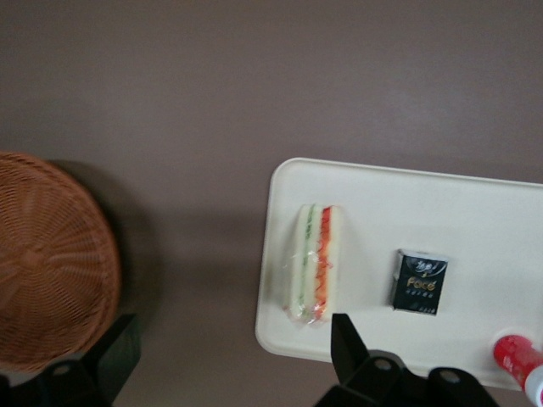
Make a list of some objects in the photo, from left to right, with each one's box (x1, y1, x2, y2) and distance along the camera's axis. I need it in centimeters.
1. brown wicker basket: [0, 153, 120, 371]; 45.2 cm
2. white tray: [256, 159, 543, 388]; 40.5 cm
3. wrapped sandwich: [286, 204, 343, 323]; 39.0 cm
4. small black box: [392, 249, 448, 315]; 39.2 cm
5. red and white bottle: [494, 335, 543, 407]; 38.3 cm

